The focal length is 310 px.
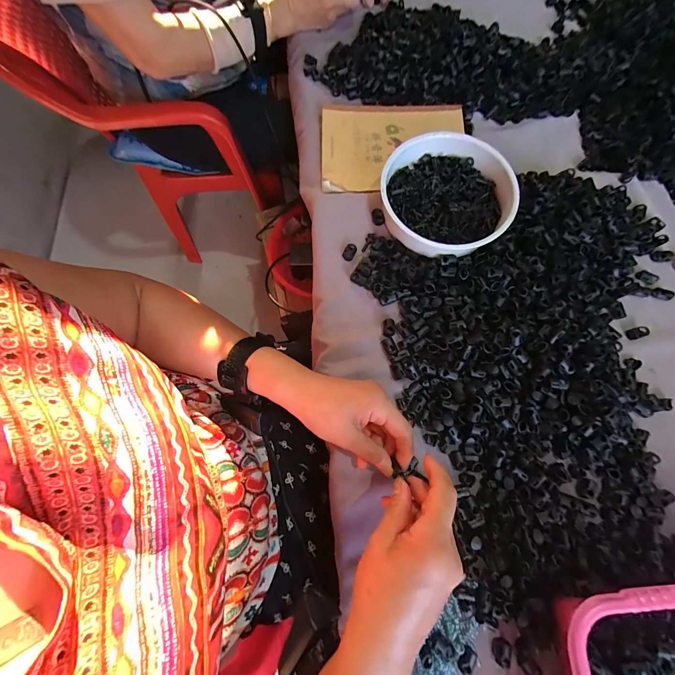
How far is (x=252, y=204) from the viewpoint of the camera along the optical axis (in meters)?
1.01

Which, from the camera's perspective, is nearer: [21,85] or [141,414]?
[141,414]

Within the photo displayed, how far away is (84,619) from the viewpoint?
0.577ft

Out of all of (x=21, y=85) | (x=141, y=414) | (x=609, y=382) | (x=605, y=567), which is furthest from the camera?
(x=21, y=85)

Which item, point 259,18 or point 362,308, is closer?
point 362,308

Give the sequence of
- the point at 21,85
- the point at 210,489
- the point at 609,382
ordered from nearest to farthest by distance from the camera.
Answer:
the point at 210,489 → the point at 609,382 → the point at 21,85

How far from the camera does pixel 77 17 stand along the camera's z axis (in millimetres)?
452

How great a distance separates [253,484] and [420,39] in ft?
2.14

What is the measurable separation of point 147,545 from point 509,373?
14.37 inches

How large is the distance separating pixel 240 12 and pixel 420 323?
0.53m

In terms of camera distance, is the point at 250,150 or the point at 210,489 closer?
the point at 210,489

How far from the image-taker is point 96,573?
0.19 metres

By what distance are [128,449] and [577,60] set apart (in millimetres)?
720

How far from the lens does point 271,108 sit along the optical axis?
0.65 metres

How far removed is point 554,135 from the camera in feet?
1.52

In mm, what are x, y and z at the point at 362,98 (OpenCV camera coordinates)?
(39, -365, 478)

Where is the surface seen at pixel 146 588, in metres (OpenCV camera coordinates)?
(-0.123, 0.163, 0.197)

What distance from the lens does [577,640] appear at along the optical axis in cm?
23.2

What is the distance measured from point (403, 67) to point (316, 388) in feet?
1.59

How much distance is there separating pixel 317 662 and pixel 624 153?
0.71 metres

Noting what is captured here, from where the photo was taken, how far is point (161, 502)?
210 mm

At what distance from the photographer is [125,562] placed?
199mm

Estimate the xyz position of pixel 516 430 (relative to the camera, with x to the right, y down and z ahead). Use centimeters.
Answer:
(19.1, 10.0, 32.4)
